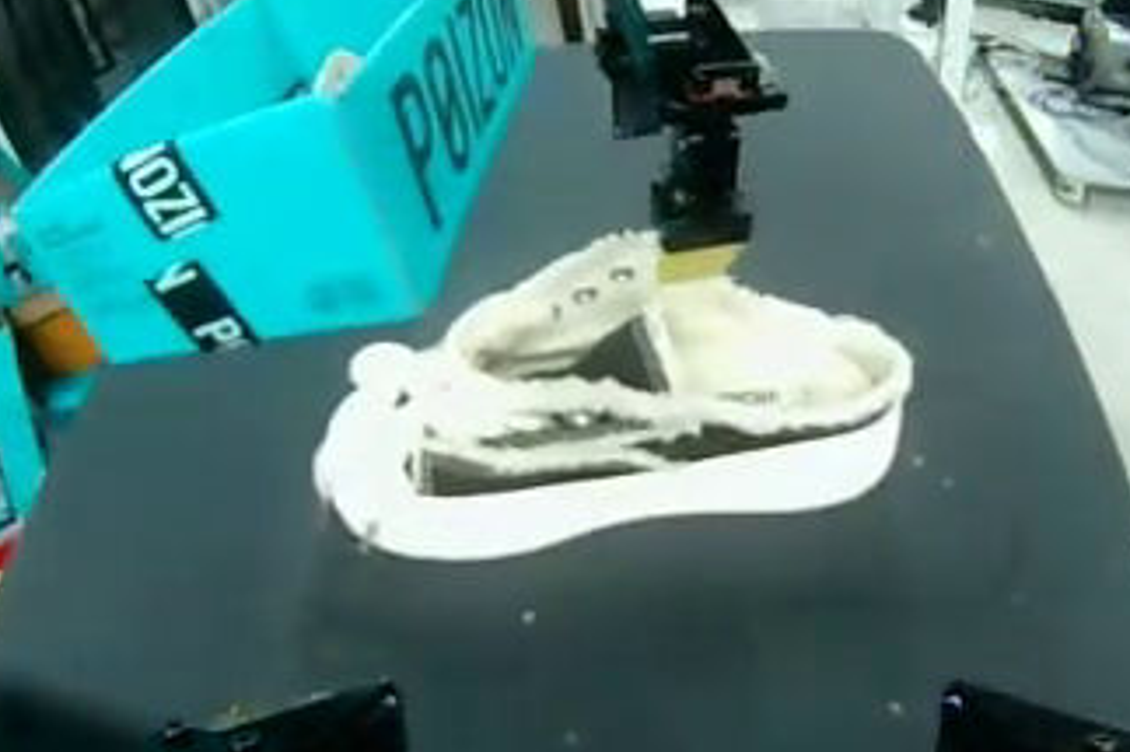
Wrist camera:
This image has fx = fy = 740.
Comparing how far the shoebox located at (239, 208) and the shoe located at (596, 400) are from the camera, the farther is the shoebox.
Side to side, the width of the shoe located at (596, 400) is about 12 centimetres.
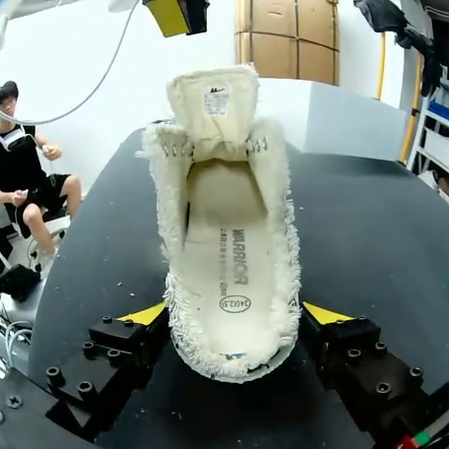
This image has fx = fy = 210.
Comparing how far the printed insole and the shoe located at (219, 162) are from the camera, the farther is the shoe.
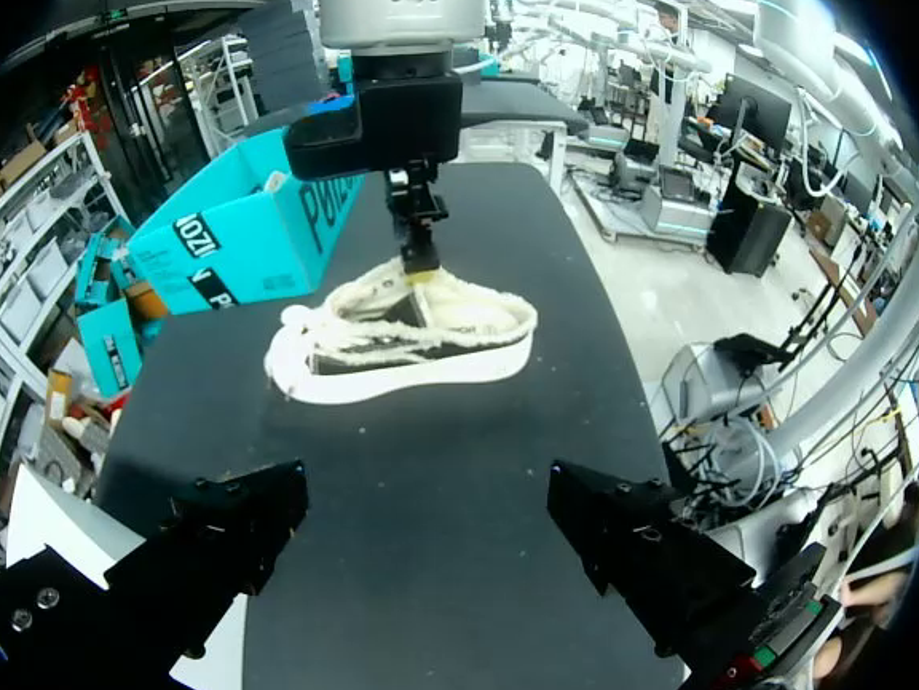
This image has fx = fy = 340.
Comparing how far the shoe and the shoebox located at (248, 235) are from the camera, the farther is the shoebox.
